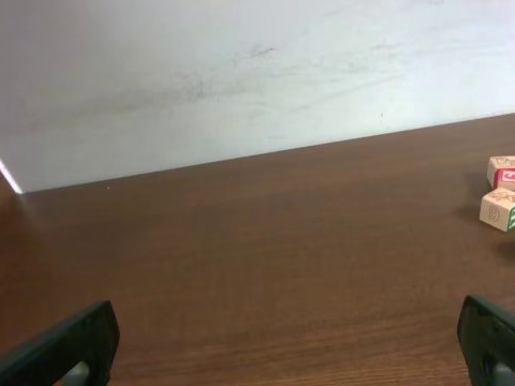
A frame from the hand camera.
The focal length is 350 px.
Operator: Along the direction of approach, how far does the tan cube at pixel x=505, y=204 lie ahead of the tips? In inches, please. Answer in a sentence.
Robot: The forward distance from the fingertips along the gripper's pointing direction to the tan cube at pixel x=505, y=204 is 9.4 inches.
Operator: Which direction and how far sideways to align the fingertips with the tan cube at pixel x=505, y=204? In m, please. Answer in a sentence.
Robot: For the fingers to line up with the tan cube at pixel x=505, y=204, the hand should shift 0.216 meters right.
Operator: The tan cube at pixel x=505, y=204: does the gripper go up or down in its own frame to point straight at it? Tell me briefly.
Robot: Move the gripper down.
